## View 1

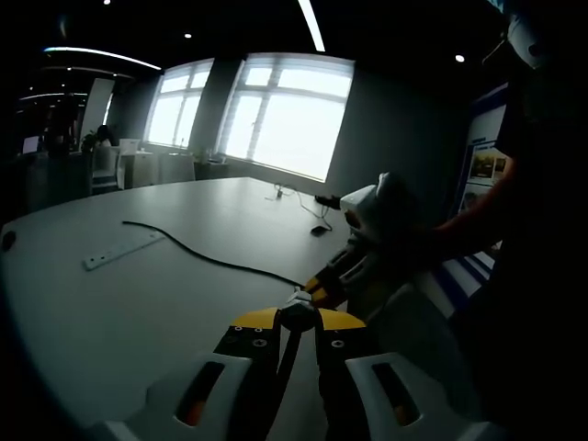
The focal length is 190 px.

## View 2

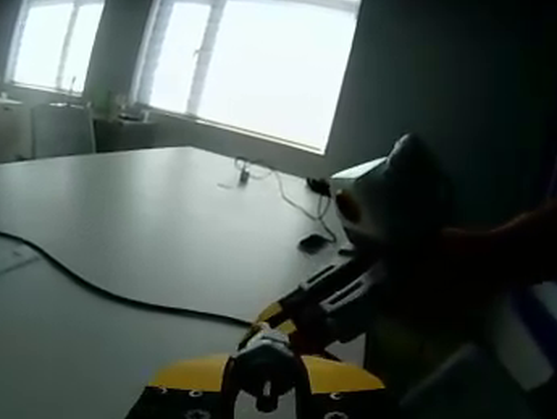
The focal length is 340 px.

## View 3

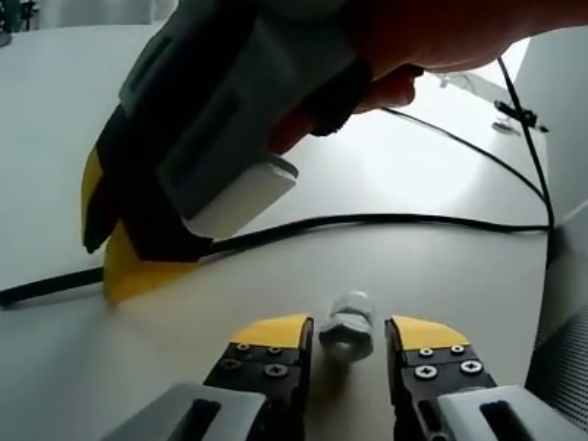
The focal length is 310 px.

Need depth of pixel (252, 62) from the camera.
About 0.07 m.
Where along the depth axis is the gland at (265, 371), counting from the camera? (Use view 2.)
The depth is 0.10 m.
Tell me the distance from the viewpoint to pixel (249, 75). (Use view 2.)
Roughly 2.60 m.
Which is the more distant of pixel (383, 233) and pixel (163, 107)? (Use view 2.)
Pixel (163, 107) is farther.
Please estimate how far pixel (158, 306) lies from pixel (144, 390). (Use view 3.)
Just about 0.04 m.
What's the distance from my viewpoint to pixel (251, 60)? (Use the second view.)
Roughly 2.57 m from the viewpoint.
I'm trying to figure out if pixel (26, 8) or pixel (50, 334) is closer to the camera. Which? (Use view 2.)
Should be pixel (50, 334).
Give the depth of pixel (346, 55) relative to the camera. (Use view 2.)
Estimated at 2.34 m.
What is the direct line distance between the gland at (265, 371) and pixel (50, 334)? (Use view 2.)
approx 0.40 m
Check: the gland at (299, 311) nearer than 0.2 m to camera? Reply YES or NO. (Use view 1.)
YES
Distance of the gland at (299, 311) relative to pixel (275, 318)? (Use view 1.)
0.02 m or so.
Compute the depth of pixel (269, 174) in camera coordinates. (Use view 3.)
It's roughly 0.08 m from the lens.
